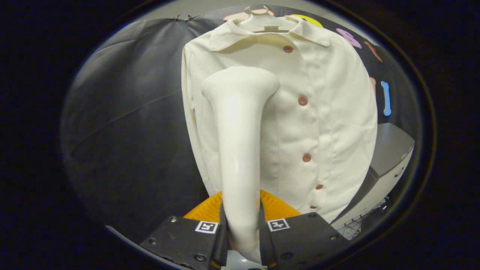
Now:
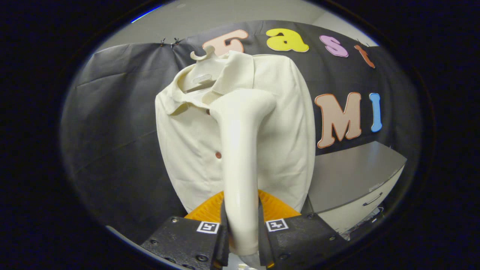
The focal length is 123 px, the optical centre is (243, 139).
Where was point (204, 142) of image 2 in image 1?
[278, 85]
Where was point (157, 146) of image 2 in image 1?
[169, 114]
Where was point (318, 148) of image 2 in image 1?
hidden
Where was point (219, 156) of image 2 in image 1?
[299, 104]
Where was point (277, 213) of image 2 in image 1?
on the gripper
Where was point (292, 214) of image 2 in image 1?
on the gripper
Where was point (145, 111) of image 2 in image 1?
[157, 74]
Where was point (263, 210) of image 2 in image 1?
on the gripper
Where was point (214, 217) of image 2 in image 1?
on the gripper
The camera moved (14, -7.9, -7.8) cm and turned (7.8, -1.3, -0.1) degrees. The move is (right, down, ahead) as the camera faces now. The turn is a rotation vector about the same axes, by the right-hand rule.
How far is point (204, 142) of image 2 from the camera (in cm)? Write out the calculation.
Match in image 1: (278, 85)
Lens distortion: too large to triangulate
Depth ≈ 25.5 cm
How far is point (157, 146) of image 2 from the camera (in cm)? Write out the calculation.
Match in image 1: (169, 114)
Lens distortion: too large to triangulate
Depth ≈ 44.3 cm
